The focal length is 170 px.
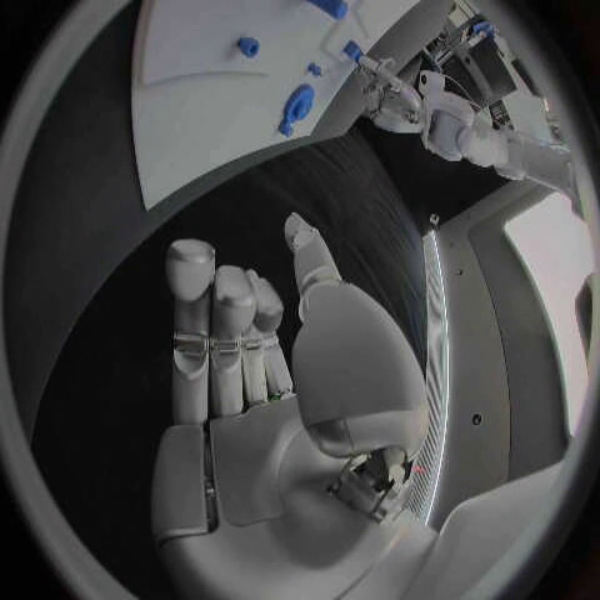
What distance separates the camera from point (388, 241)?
137.4 cm

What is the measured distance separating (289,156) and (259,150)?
79.5 centimetres

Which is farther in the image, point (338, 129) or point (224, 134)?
point (338, 129)

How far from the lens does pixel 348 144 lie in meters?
1.53

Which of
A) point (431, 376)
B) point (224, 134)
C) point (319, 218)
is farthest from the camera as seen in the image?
point (431, 376)

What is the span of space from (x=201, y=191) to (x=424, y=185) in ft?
10.39

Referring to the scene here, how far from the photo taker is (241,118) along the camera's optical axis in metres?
0.15

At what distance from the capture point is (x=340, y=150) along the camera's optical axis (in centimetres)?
134.9

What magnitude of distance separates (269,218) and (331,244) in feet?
1.19

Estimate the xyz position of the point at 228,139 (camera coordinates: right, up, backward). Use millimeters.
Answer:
(-84, 161, -164)

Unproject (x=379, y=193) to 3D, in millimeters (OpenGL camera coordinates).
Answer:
(949, 969, -1618)

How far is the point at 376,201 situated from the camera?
1.49 meters

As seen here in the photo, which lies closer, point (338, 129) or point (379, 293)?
point (338, 129)

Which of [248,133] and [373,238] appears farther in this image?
[373,238]

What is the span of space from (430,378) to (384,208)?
1.46 m

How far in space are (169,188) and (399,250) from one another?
6.059 ft

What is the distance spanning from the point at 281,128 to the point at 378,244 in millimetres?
1228

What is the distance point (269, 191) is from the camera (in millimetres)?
736

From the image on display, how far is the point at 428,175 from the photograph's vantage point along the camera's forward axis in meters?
1.90

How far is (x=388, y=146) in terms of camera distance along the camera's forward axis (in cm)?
201.3

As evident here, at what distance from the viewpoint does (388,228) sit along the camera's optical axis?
146.9cm

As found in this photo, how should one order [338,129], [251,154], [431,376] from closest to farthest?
[251,154] → [338,129] → [431,376]

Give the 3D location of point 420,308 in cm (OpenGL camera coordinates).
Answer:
(134.6, -6.7, -151.6)
